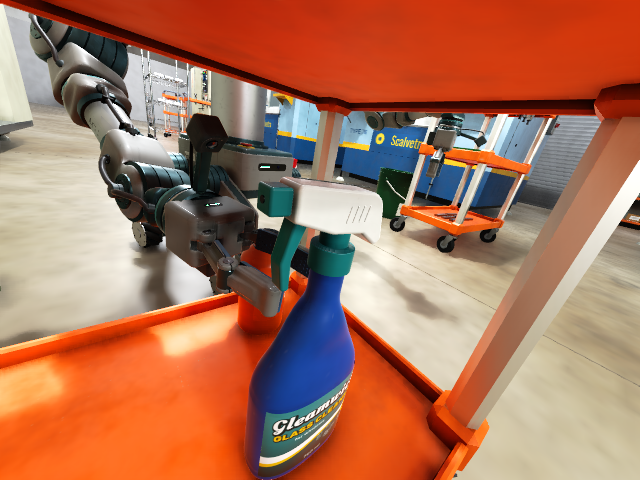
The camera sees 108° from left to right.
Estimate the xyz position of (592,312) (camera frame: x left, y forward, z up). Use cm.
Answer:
(-112.5, 96.6, -29.9)

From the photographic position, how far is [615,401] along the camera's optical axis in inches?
22.04

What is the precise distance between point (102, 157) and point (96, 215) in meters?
1.02

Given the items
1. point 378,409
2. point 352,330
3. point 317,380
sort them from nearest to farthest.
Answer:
point 317,380 < point 378,409 < point 352,330

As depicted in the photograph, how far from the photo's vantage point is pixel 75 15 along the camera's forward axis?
202 mm

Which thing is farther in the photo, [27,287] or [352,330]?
[27,287]

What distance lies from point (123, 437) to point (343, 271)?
0.896ft

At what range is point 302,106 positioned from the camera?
373.1 cm

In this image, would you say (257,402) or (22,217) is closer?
(257,402)

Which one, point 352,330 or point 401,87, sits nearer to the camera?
point 401,87

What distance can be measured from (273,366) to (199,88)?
852.5cm

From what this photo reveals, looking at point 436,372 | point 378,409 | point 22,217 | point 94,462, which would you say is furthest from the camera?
point 22,217

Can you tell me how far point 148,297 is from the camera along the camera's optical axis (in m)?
0.61

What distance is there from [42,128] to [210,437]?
505.2cm

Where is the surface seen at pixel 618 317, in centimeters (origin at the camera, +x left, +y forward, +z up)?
(-123.1, 96.5, -31.9)

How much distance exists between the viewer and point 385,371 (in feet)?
1.14

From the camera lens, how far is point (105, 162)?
0.27 meters

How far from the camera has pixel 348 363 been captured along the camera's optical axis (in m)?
0.21

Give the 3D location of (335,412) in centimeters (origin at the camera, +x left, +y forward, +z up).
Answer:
(-1.5, 23.0, -16.9)

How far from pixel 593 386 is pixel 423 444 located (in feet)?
2.21

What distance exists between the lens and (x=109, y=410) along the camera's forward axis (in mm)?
244

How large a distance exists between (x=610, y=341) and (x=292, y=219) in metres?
1.25

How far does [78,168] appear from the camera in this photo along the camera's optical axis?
1.65 metres
